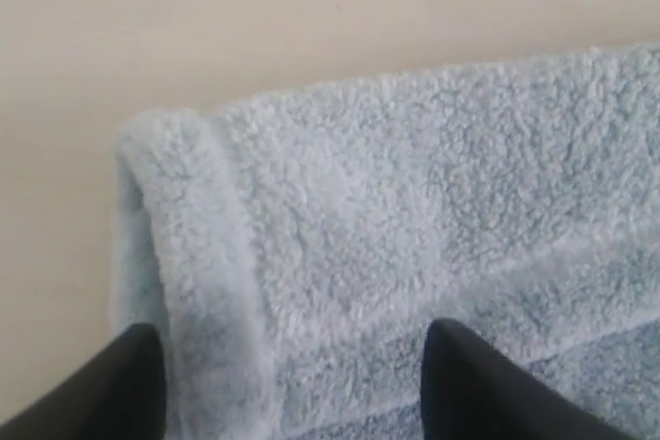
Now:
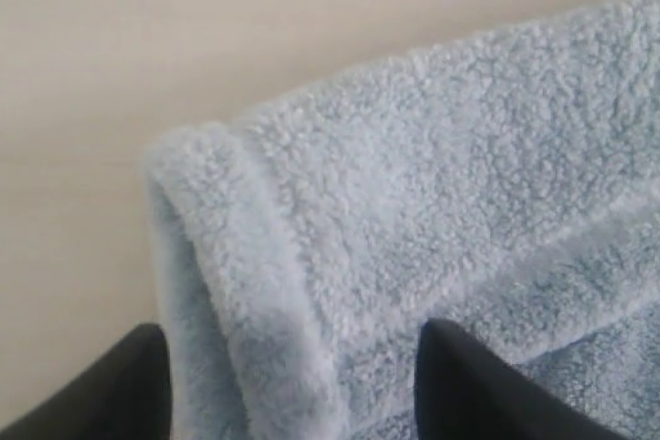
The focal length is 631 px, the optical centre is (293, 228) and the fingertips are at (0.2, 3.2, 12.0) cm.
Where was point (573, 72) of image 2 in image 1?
[530, 112]
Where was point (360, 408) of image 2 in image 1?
[295, 412]
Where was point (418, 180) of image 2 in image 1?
[380, 191]
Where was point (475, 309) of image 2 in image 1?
[417, 327]
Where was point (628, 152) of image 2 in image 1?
[575, 195]
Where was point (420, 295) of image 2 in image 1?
[368, 307]
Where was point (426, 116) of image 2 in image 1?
[387, 136]
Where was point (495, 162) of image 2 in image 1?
[450, 190]
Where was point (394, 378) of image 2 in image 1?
[332, 385]
